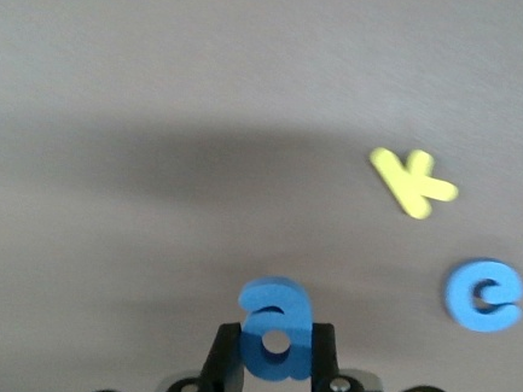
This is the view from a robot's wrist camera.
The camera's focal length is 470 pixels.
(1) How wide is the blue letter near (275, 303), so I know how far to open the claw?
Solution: 0.021 m
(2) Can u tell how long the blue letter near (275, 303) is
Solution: 0.033 m
